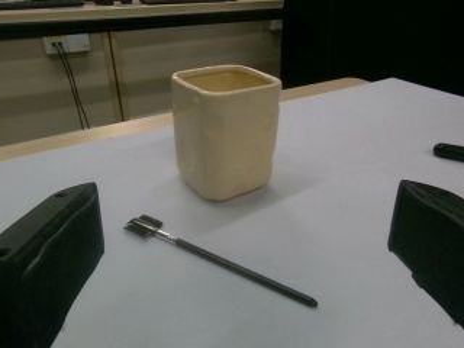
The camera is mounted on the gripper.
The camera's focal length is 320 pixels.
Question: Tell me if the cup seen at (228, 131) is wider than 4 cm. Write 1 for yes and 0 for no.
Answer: 1

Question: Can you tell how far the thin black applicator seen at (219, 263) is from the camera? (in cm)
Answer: 24 cm

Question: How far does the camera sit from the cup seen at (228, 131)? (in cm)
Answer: 26 cm

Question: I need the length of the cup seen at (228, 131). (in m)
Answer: 0.14 m

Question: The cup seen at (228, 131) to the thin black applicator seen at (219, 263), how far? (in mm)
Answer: 105 mm

